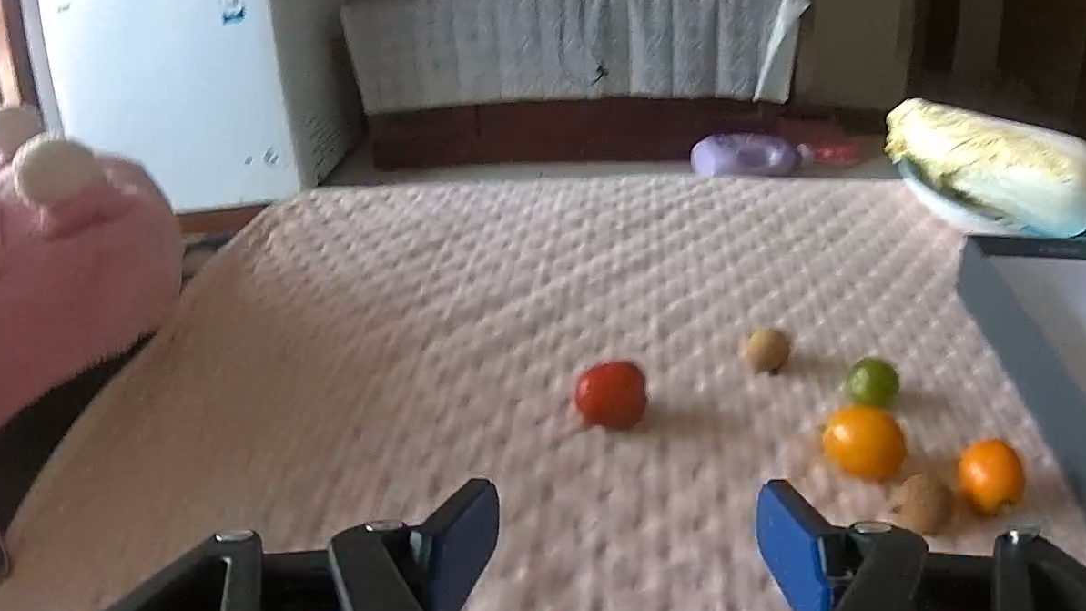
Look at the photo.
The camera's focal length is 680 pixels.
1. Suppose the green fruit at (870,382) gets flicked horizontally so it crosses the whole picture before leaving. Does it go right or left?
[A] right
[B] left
B
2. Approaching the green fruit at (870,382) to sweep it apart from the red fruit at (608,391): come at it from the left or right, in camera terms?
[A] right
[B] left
B
